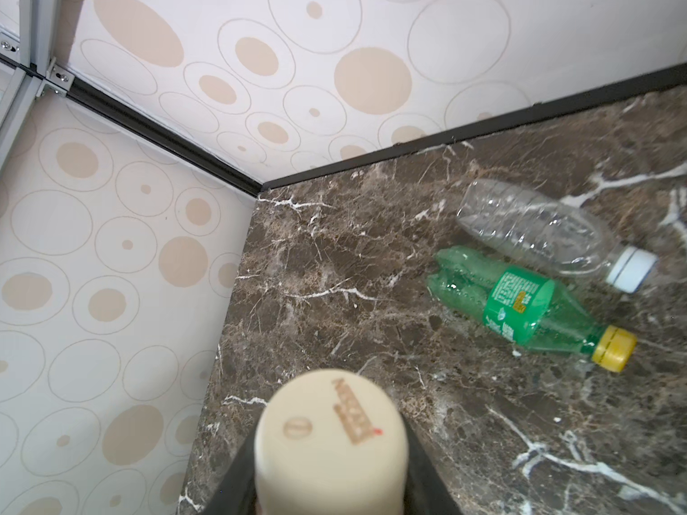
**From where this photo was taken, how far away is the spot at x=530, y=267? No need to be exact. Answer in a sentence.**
In camera coordinates, the spot at x=530, y=267 has a depth of 31 cm.

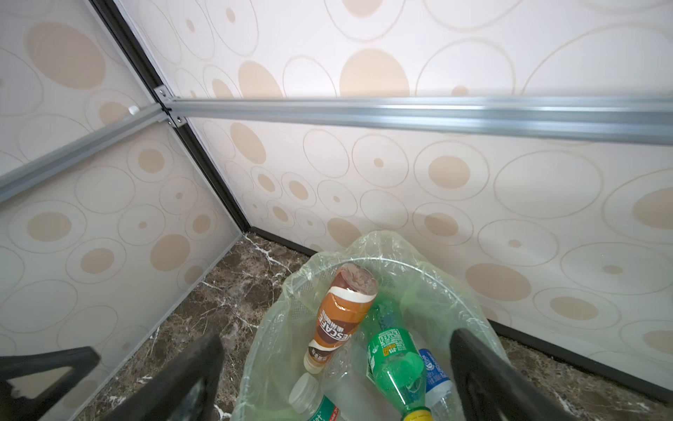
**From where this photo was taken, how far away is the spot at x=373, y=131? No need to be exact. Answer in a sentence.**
In camera coordinates, the spot at x=373, y=131 has a depth of 37 cm.

